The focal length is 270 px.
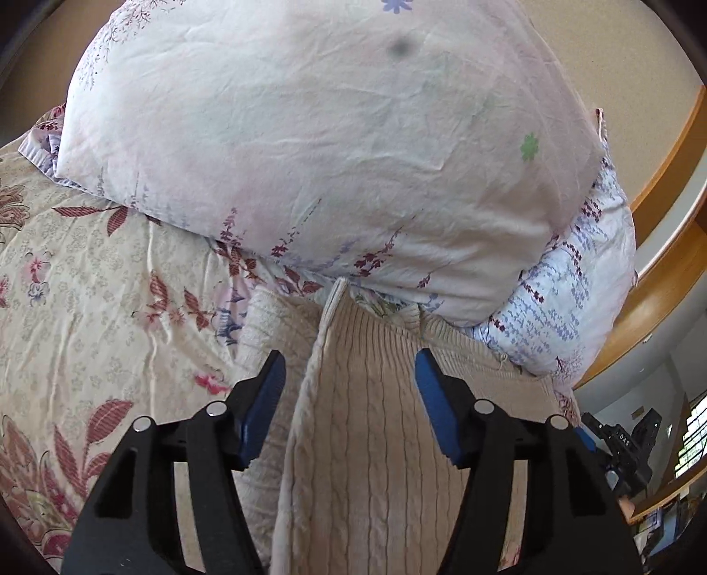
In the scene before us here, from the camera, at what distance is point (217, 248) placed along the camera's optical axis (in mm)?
183

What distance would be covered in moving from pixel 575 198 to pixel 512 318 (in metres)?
0.174

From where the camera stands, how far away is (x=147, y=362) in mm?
111

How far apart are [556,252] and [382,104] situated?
31.8cm

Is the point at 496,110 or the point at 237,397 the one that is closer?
the point at 237,397

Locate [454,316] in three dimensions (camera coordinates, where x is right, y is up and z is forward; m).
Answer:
(0.111, -0.030, 0.279)

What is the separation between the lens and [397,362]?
0.202m

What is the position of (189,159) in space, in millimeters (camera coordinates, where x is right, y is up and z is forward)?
(-90, 72, 119)

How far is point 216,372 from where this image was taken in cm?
13.4

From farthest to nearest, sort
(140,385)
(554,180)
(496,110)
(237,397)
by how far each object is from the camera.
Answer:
(554,180) → (496,110) → (140,385) → (237,397)

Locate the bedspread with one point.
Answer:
[89,283]

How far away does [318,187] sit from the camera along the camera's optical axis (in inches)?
5.59

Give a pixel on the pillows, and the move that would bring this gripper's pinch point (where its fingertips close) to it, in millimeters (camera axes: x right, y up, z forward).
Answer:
(318, 146), offset (-17, 108, -4)

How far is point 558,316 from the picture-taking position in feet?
1.005

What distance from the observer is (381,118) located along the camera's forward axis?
121mm

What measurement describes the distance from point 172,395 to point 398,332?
0.183 meters

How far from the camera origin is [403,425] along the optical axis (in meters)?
0.162

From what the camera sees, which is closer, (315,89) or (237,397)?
(237,397)

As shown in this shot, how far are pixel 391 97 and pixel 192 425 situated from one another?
163 mm
